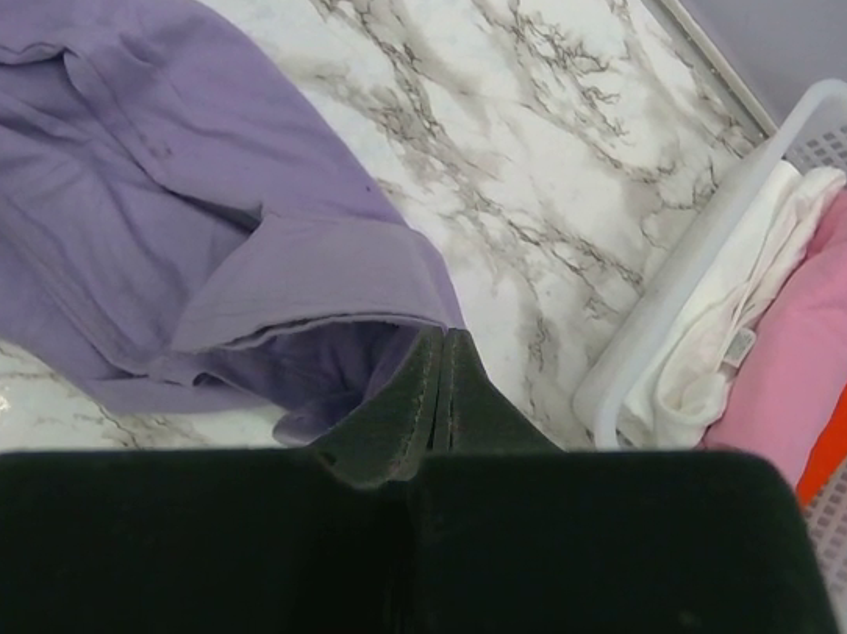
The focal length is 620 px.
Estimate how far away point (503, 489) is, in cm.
3.3
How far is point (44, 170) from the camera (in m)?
0.330
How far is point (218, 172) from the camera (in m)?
0.375
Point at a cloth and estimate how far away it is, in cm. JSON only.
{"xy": [180, 239], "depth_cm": 36.6}
